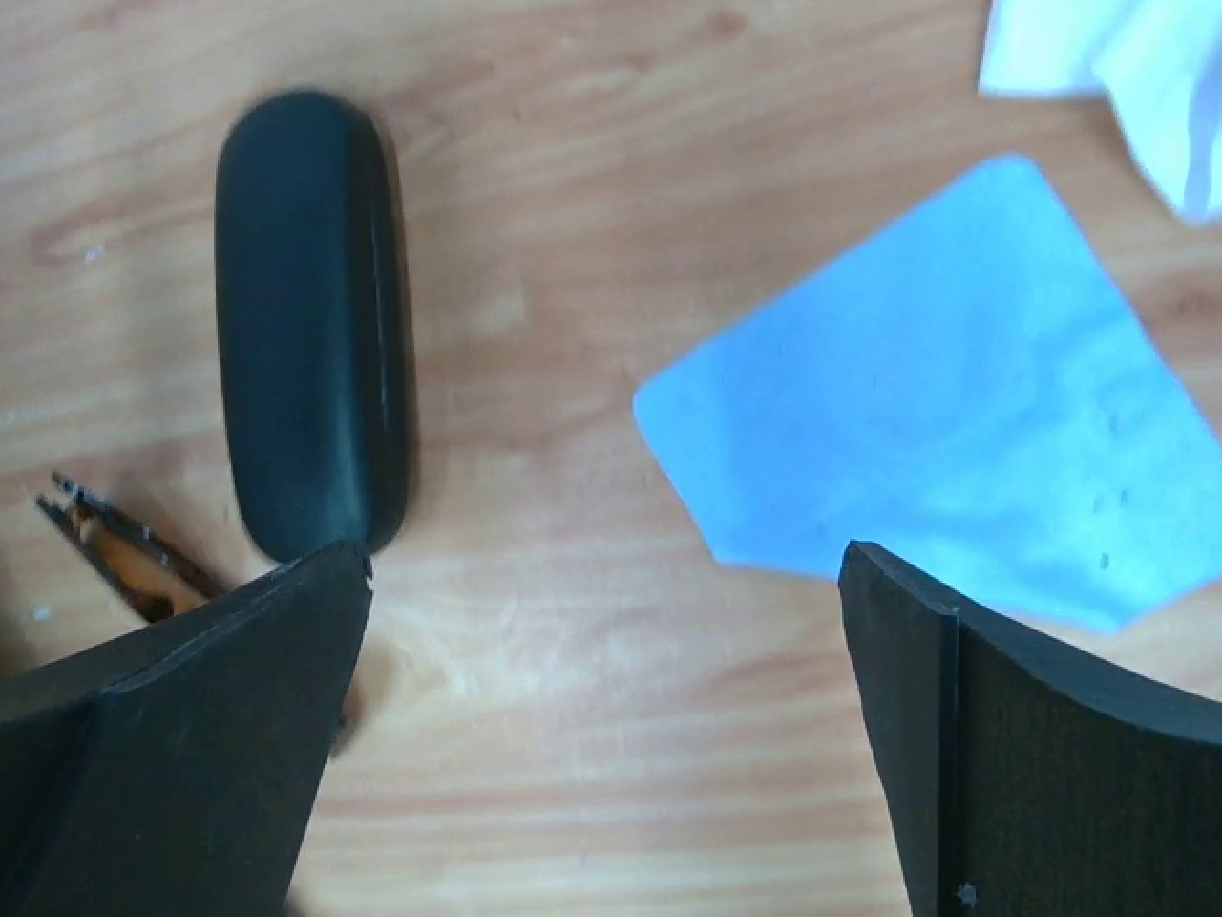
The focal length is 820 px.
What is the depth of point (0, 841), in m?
0.064
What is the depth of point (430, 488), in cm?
29.2
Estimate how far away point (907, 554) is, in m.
0.250
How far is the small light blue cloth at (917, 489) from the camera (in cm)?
23.5
